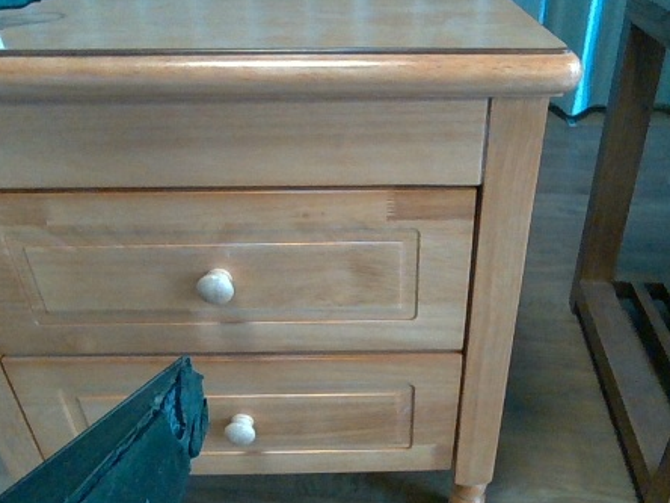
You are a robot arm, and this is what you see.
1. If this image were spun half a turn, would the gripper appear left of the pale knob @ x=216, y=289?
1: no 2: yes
2
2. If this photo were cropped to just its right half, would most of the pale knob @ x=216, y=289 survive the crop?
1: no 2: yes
1
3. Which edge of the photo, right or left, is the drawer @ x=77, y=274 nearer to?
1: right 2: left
2
